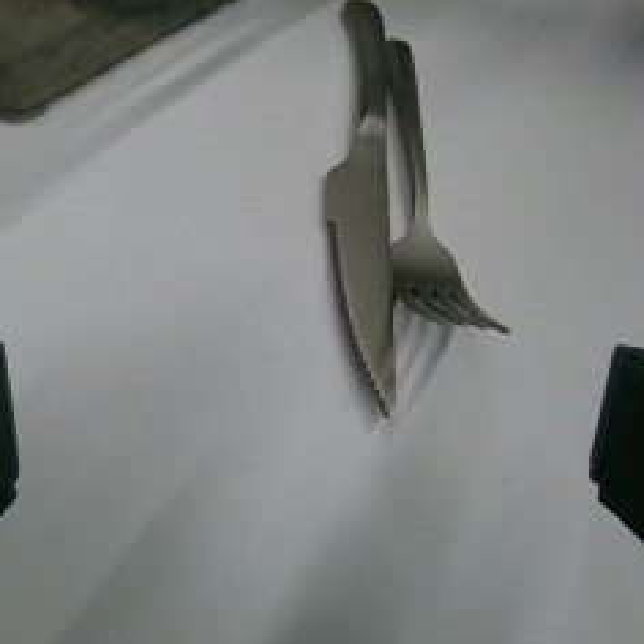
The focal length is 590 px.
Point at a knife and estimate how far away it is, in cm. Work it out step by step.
Position in the image: (358, 178)
Endpoints: (326, 209), (386, 208)
Apparent span = √((386 - 326)² + (209 - 208)²) = 60 px
Physical span ≈ 2.1 cm
Depth = focal length × physical span / apparent span = 590 × 2.1 / 60 = 20.6 cm
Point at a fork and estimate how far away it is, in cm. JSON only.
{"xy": [427, 271], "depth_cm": 18.4}
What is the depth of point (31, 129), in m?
0.210
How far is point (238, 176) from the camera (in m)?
0.207
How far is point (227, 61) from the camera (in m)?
0.252
